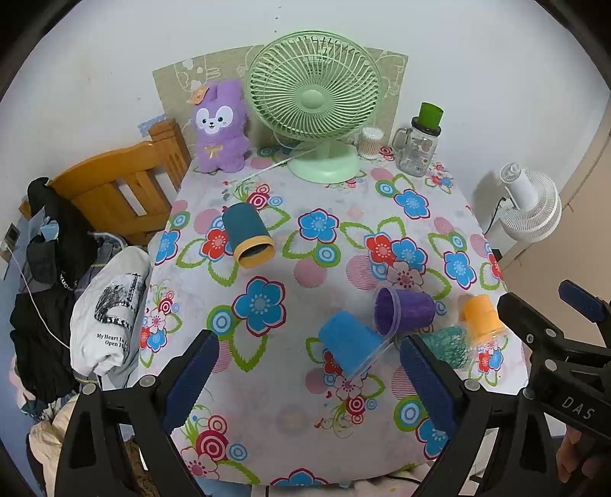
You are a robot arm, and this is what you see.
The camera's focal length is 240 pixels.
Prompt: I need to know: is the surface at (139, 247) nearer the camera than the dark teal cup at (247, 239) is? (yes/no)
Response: No

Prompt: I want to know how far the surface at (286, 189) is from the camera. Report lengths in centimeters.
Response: I'd estimate 47.9cm.

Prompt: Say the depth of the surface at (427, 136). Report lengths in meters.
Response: The camera is 0.412m from the surface at (427, 136).

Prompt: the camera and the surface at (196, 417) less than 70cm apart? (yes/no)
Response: Yes

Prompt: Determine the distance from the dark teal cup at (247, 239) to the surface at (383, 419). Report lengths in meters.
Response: Somewhere around 0.334m.

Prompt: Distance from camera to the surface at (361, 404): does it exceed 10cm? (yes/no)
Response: Yes

